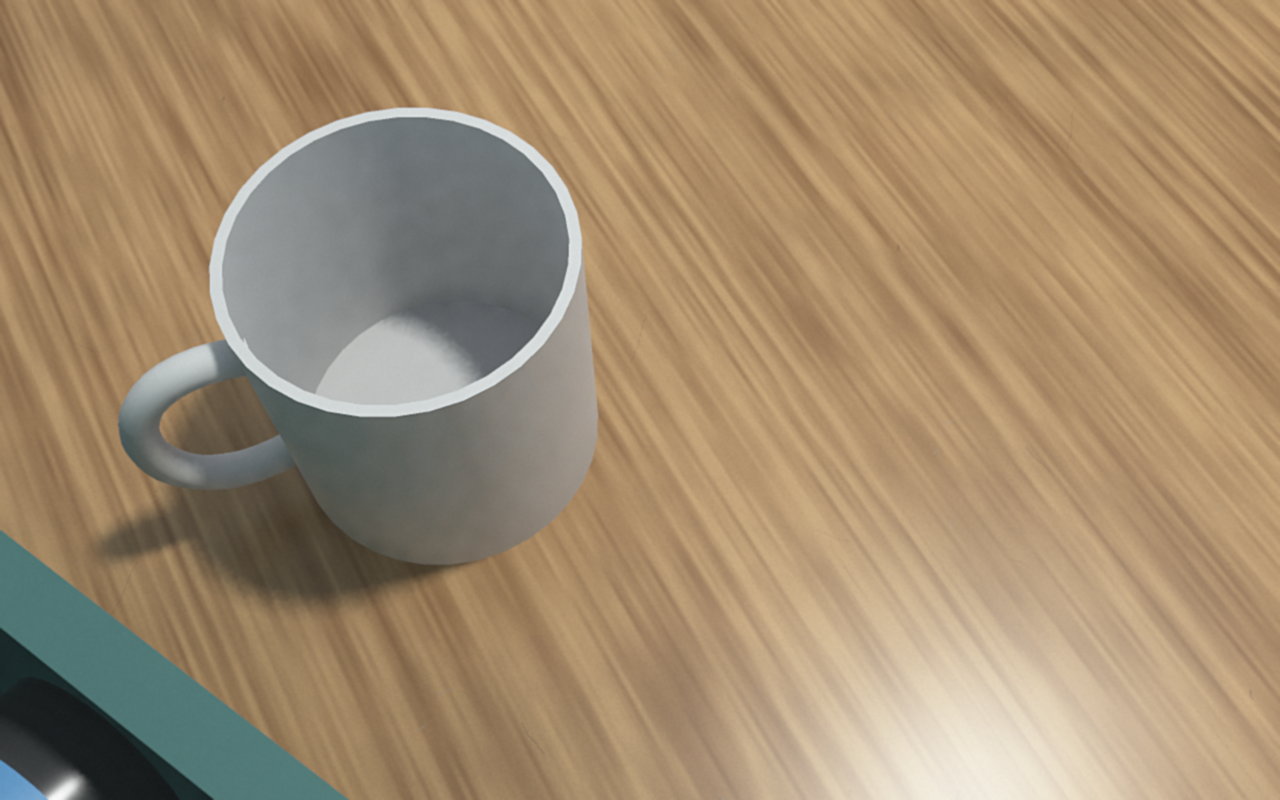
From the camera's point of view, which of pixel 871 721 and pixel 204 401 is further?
pixel 204 401

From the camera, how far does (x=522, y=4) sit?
1.615ft

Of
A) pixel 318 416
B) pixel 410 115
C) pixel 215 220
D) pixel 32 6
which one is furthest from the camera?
pixel 32 6

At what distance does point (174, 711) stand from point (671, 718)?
191mm

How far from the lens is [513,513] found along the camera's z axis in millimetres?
373

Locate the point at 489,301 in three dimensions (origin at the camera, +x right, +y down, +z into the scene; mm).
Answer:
(-48, -31, 425)

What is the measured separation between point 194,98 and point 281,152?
0.498 feet

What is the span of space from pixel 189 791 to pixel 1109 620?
0.257 meters

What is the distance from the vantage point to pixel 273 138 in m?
0.464

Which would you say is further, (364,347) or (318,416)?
(364,347)

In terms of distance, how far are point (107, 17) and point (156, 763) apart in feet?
0.920

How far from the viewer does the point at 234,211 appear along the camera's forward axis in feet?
1.098

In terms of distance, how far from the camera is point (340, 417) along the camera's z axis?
0.309 meters

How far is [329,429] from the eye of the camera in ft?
1.041

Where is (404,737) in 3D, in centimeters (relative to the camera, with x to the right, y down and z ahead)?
(-6.4, 9.2, 36.5)

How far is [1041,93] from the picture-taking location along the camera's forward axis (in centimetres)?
46.9

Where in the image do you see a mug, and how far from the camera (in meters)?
(395,315), 0.425 meters

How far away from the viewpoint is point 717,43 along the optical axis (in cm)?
48.2
